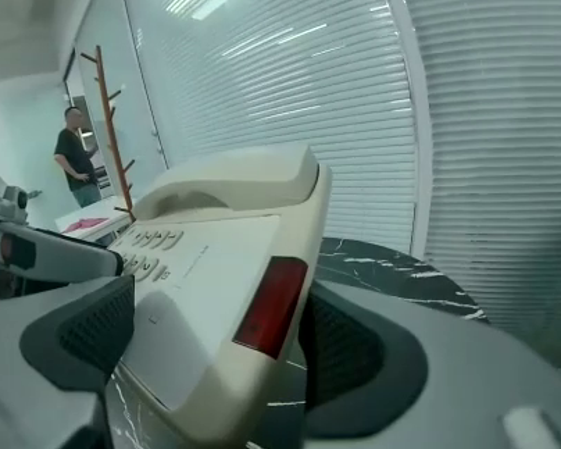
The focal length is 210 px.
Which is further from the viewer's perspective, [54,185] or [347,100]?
[54,185]

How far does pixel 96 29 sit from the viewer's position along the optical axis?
731 mm

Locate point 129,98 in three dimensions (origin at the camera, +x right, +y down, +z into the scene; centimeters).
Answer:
(-89.8, -76.7, 90.8)

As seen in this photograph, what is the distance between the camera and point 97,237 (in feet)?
3.342

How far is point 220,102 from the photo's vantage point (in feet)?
2.268

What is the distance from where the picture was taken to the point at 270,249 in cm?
8.5

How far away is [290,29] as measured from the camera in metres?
0.466

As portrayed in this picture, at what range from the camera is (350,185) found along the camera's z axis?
64.7 centimetres

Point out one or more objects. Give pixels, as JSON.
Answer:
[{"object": "red panel", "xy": [270, 305]}]

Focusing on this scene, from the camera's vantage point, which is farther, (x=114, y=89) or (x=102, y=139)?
(x=102, y=139)

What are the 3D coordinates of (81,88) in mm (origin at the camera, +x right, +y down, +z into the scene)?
(-2760, -1886, 1684)

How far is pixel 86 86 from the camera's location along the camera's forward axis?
3.765 ft

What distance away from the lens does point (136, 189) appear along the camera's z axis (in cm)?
136.6

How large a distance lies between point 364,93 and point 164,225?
59.6 centimetres

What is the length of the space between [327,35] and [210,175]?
61.6 centimetres

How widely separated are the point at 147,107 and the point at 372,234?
1.225 m

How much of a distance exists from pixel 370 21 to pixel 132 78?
122.6 cm

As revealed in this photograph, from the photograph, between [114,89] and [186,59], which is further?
[114,89]
